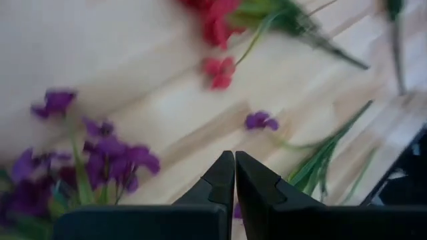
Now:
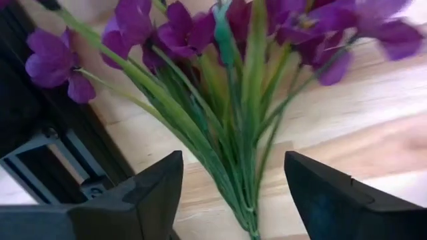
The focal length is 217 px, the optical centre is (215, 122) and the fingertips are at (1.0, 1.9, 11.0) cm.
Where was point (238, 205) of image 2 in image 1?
out of view
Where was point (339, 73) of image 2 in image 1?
[135, 184]
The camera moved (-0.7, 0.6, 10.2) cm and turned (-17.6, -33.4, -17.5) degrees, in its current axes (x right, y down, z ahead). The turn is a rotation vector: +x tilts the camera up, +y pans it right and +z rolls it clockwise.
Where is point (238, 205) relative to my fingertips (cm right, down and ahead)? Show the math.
Same point in image 1: out of view, so can't triangulate
Depth by eye: about 13.9 cm
Right of the camera = (x - centre x) * depth / focal length = (238 - 215) * 13.9 / 217 = 1.5 cm
Down from the camera = (y - centre y) * depth / focal length = (205 - 122) * 13.9 / 217 = 5.3 cm
From the fingertips = (right, down, depth) - fingertips = (1.5, 5.3, 13.9) - (1.0, 1.9, 11.0) = (0.5, 3.4, 2.9) cm
Would the fingertips close on that exact spot? no
